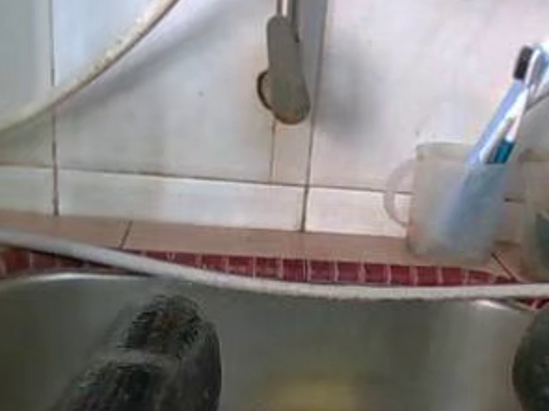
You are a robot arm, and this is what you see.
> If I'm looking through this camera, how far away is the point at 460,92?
581 millimetres
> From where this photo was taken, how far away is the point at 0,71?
554 millimetres
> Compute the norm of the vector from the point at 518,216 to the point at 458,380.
126 millimetres
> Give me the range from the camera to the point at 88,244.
512 millimetres
